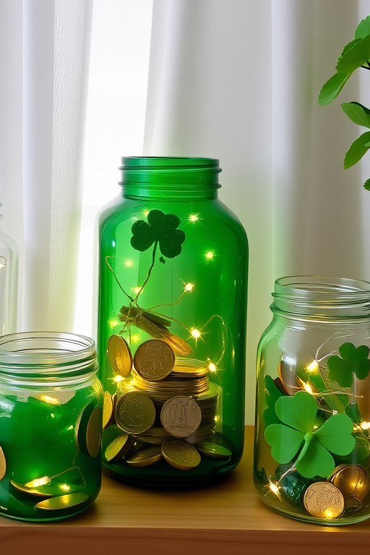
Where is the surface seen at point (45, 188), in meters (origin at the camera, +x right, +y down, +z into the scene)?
(-0.14, -0.09, 0.78)

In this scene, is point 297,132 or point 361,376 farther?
point 297,132

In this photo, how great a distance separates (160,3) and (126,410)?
1.33 feet

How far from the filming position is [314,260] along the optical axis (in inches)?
33.0

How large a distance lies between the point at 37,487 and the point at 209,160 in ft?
1.03

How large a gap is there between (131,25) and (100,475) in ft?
1.48

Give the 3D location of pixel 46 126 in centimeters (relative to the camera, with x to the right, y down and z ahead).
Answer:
(-14, -15, 78)

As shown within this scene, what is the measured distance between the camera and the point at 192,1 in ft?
2.57

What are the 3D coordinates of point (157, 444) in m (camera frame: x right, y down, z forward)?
(-0.02, 0.14, 0.71)

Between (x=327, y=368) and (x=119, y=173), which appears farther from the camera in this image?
(x=119, y=173)

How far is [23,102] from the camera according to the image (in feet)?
2.56

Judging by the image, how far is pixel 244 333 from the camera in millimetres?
770

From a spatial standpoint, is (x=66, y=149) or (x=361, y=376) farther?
(x=66, y=149)

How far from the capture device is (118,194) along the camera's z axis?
2.70 ft

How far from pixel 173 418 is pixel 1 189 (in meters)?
0.28

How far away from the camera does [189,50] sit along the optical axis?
0.79m

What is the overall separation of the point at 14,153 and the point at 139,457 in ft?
1.04

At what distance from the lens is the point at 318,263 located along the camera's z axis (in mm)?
840

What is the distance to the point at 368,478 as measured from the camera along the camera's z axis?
673 mm

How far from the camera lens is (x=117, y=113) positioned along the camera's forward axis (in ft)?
2.75

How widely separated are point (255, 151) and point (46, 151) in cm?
22
